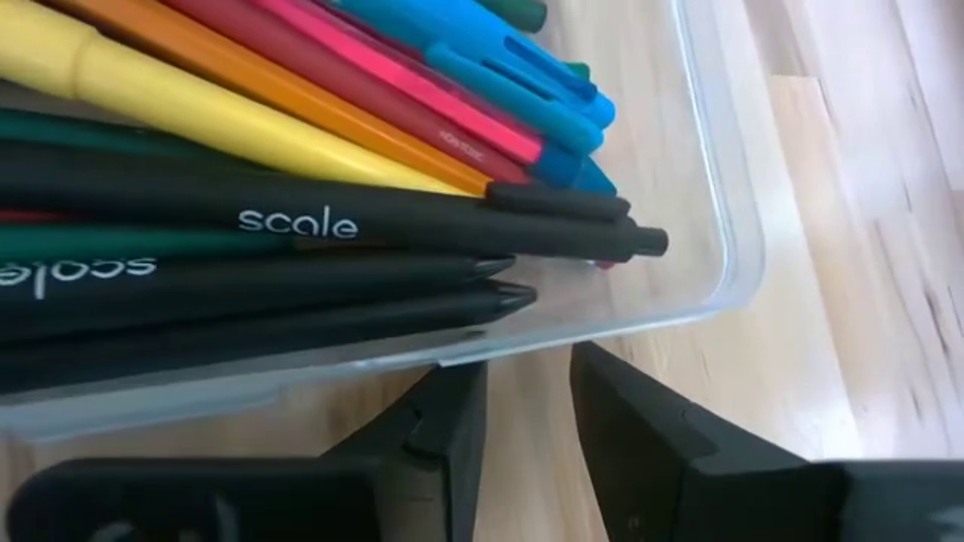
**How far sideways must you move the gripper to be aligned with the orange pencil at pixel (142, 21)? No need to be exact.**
66 mm left.

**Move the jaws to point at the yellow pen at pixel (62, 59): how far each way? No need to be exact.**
74 mm left; 60 mm up.

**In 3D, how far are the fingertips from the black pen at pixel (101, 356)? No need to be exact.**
78 mm.

